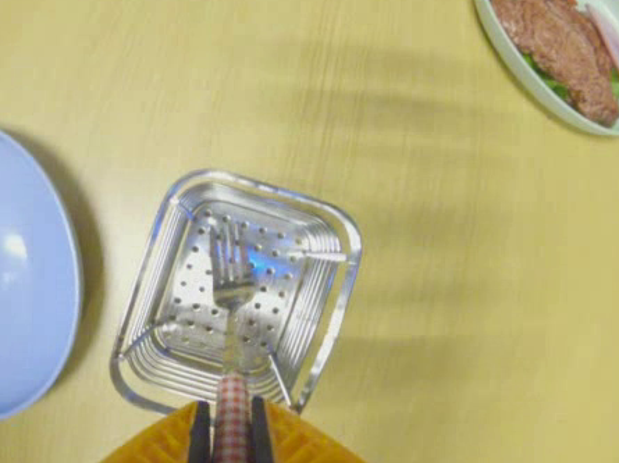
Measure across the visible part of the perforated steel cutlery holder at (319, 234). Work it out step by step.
True size ≈ 12.3 cm
Edge pixels: (140, 269), (337, 332)
Apparent size = sqrt((337 - 140)^2 + (332 - 269)^2) = 207 px
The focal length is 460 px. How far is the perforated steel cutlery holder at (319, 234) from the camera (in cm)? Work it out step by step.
Depth = focal length * true size / apparent size = 460 * 12.3 / 207 = 27.3 cm
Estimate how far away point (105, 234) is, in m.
0.268
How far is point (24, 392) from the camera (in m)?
0.234
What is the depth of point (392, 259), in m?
0.270
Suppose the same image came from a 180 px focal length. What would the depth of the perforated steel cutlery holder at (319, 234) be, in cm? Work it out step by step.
Depth = focal length * true size / apparent size = 180 * 12.3 / 207 = 10.7 cm
